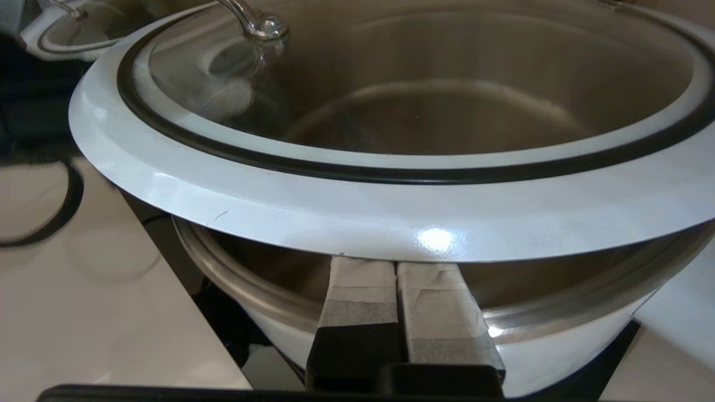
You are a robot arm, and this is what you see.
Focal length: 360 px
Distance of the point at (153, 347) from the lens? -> Around 27.0 cm.
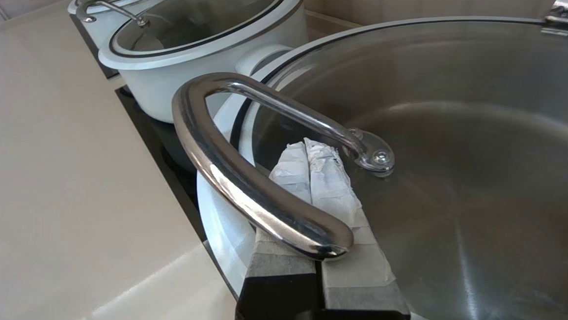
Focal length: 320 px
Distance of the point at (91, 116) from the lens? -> Around 58.2 cm.
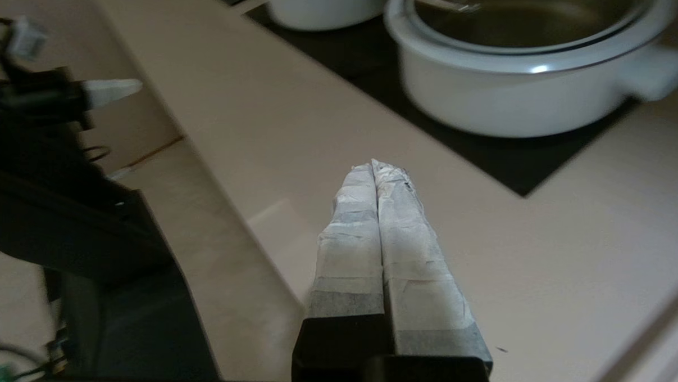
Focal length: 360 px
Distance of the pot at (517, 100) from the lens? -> Around 42.2 cm.
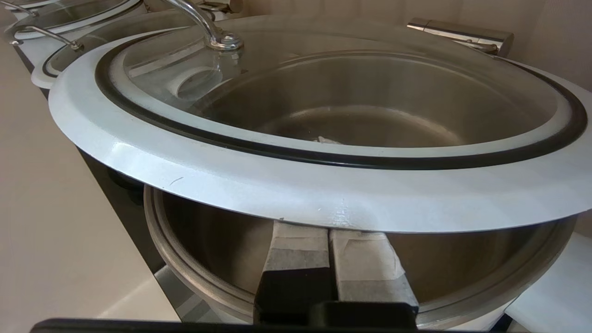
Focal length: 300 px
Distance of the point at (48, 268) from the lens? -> Around 32.8 cm.
